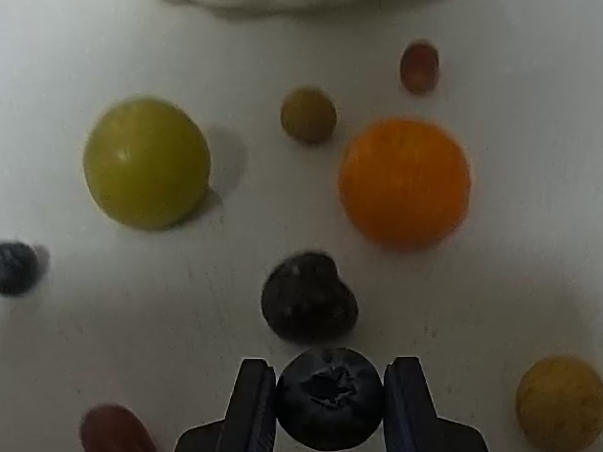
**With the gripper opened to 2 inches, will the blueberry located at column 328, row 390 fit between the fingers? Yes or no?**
Yes

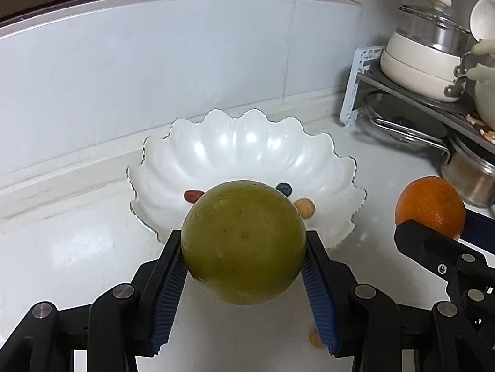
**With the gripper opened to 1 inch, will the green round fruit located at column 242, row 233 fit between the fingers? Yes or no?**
No

